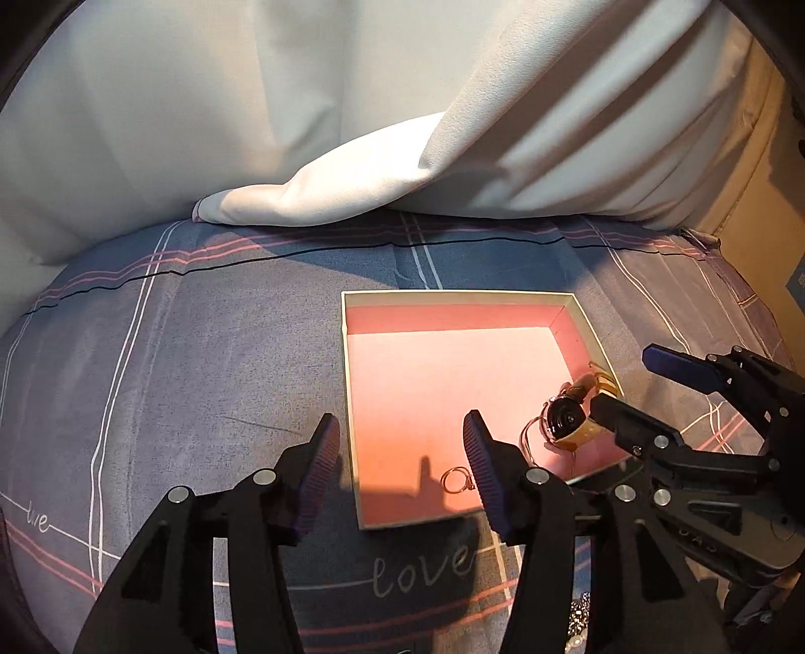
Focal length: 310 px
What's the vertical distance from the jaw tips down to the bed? 71 mm
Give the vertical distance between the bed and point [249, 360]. 0 mm
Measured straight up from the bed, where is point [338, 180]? 91 mm
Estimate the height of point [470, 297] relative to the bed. 36 mm
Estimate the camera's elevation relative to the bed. 197 mm
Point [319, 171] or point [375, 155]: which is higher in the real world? point [375, 155]
